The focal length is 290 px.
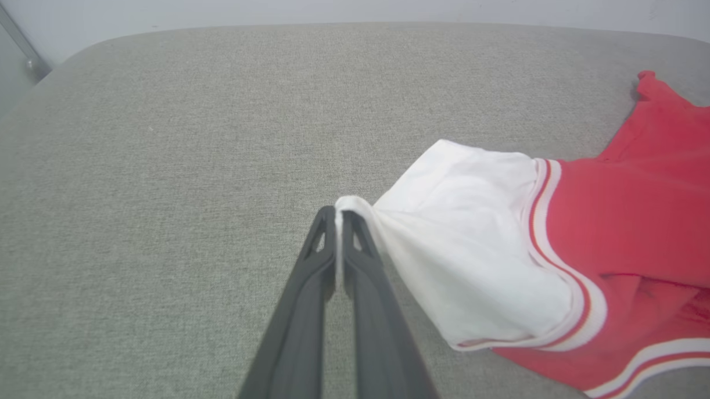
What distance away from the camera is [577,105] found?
0.891 ft

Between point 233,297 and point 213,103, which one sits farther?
point 213,103

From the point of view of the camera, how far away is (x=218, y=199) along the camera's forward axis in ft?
0.639

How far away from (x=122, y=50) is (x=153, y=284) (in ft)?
1.139

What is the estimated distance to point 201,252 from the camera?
0.174m

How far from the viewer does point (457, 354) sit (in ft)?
0.502

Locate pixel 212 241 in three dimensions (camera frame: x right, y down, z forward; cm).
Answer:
(-8.9, 2.7, 17.8)

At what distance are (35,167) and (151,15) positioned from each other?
1.655 feet

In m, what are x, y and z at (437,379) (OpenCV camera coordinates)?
(0.043, 0.093, 0.147)

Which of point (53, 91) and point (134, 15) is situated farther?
point (134, 15)

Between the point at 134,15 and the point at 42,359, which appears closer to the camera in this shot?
the point at 42,359

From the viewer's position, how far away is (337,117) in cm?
24.7

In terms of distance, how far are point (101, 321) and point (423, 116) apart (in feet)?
0.871

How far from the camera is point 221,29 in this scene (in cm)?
37.9

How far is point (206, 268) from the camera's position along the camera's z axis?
0.555ft

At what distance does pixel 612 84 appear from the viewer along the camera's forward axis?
0.985 feet

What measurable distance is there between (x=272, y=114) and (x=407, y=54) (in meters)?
0.178

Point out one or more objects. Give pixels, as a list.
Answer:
- white sleeve [473, 255]
